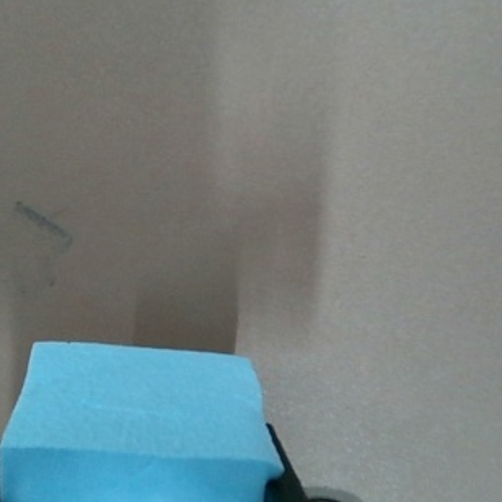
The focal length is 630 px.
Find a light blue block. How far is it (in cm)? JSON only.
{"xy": [139, 460], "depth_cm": 12.2}
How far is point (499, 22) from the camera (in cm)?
17.3
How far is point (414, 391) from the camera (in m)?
0.19
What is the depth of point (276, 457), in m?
0.13
